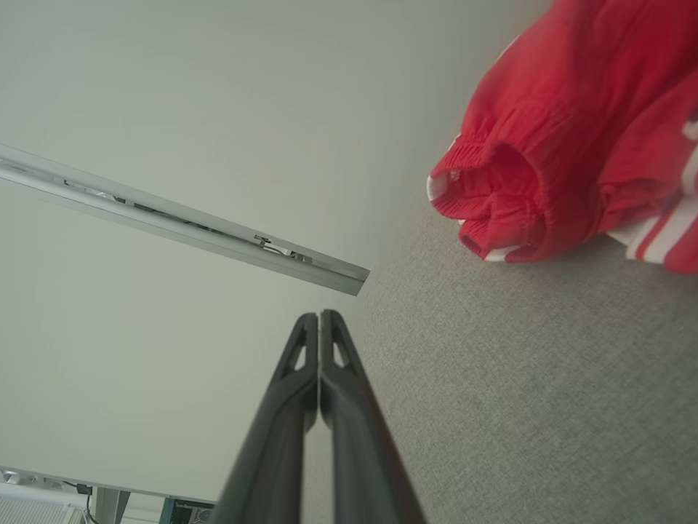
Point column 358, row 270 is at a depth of 81 cm.
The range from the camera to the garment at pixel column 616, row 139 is 15 cm.
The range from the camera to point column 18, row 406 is 83 cm.
